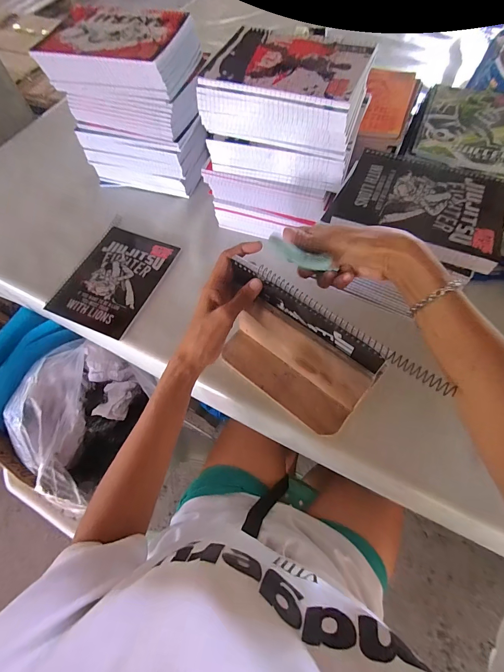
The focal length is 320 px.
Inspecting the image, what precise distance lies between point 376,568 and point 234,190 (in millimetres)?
629

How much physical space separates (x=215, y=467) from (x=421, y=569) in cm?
81.3

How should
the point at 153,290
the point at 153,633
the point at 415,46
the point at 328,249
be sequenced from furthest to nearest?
1. the point at 415,46
2. the point at 153,290
3. the point at 328,249
4. the point at 153,633

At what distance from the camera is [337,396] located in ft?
1.366

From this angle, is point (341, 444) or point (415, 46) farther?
point (415, 46)

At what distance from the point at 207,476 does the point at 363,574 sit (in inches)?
11.21

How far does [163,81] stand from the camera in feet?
1.482

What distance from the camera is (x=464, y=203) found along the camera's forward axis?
40.9 centimetres

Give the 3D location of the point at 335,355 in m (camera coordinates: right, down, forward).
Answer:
(0.092, 0.021, 0.357)

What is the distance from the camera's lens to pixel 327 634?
0.236 m

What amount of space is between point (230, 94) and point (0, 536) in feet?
4.570

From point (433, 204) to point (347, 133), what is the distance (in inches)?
5.58

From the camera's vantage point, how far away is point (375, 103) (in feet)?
1.768

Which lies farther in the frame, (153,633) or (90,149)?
(90,149)

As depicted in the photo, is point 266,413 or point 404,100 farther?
point 404,100

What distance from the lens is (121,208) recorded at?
61.6 centimetres

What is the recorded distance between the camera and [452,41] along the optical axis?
0.770 m

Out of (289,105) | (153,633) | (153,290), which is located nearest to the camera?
(153,633)

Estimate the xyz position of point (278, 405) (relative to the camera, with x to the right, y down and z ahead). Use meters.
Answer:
(0.035, 0.094, 0.437)

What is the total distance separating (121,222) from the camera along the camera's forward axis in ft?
1.933

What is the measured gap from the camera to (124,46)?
1.482 feet

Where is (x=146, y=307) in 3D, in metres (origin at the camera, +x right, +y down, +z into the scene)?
(-0.170, -0.046, 0.521)

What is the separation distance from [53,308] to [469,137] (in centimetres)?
70.0
